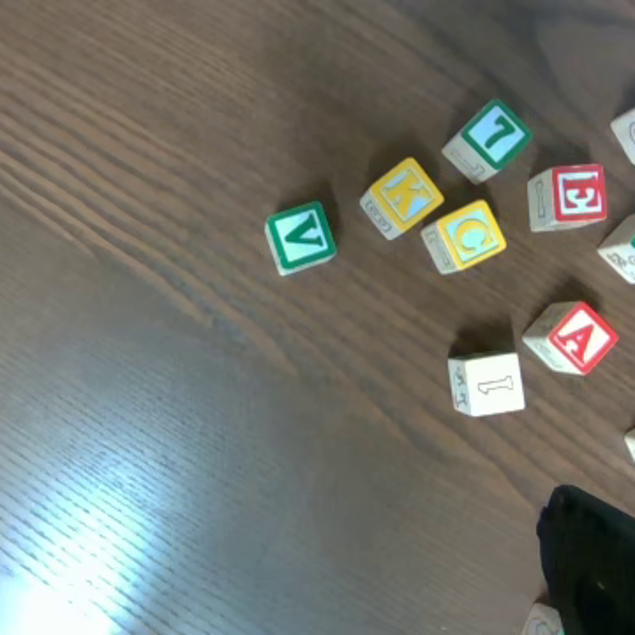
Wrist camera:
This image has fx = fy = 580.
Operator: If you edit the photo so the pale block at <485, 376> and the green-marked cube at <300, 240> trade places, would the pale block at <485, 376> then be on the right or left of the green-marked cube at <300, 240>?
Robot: left
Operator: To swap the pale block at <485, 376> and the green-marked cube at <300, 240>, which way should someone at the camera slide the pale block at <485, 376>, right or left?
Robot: left
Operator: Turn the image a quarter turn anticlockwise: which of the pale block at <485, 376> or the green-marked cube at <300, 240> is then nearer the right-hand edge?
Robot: the pale block
